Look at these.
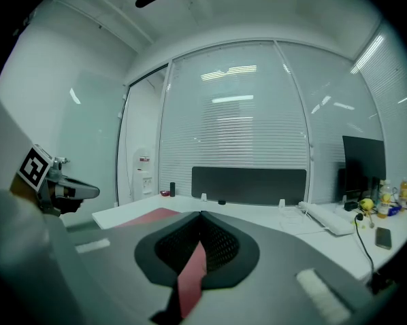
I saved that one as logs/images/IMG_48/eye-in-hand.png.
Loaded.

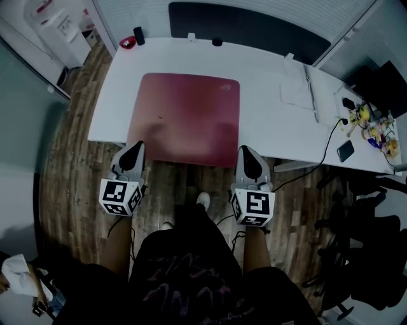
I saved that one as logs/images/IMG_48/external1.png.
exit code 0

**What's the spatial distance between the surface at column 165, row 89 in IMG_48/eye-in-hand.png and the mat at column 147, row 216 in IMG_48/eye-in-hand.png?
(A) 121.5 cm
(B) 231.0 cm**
(A)

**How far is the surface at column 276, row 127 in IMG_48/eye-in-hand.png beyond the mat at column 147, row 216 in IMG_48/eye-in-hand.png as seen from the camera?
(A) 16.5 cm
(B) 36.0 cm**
(A)

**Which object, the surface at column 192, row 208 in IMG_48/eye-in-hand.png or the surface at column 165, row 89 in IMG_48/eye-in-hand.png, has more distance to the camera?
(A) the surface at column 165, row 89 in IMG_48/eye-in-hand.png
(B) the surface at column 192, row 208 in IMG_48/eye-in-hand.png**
(A)

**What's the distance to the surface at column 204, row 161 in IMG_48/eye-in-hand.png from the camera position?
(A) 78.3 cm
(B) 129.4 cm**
(A)

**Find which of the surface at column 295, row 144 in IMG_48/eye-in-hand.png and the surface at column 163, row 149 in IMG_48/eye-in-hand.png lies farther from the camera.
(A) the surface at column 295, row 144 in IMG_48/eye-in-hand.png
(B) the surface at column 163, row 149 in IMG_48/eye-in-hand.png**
(B)

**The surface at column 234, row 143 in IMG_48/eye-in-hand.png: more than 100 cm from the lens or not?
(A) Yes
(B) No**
(B)

